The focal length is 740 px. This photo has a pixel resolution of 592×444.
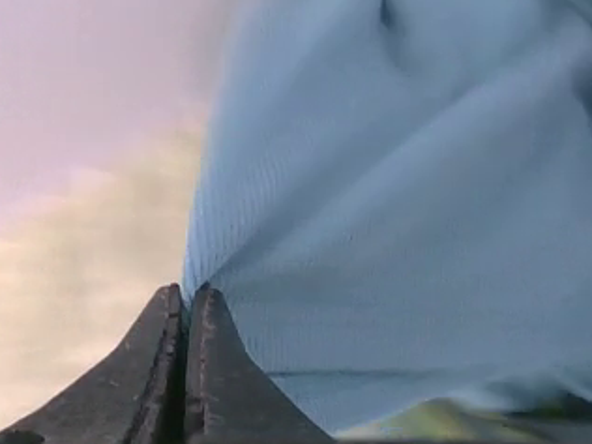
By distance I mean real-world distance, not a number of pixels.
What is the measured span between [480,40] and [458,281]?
115 millimetres

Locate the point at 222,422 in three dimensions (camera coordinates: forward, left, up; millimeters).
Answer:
(80, 8, -22)

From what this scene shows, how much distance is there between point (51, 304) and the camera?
0.473 m

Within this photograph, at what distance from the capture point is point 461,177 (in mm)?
308

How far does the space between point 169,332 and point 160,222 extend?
1.190ft

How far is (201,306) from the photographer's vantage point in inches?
5.12

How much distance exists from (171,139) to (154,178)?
0.094ft

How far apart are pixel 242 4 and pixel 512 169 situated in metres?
0.182

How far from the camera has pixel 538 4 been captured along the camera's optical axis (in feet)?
1.149

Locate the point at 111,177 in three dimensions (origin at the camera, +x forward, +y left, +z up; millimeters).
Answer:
(485, 124, 30)

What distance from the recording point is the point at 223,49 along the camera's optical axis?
0.444 m

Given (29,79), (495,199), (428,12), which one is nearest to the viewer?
(495,199)

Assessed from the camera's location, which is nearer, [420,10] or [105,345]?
[420,10]

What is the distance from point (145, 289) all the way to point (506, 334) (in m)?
0.236

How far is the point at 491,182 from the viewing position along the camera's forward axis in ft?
1.039

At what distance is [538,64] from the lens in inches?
13.21

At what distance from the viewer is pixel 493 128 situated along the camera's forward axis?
317mm

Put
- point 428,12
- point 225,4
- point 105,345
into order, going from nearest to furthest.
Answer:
point 428,12
point 225,4
point 105,345

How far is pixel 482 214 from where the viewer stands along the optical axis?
0.315m

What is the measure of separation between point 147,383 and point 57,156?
1.308 feet

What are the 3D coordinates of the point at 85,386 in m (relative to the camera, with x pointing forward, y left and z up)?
(0.091, 0.027, -0.021)

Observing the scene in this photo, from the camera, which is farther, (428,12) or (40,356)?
(40,356)
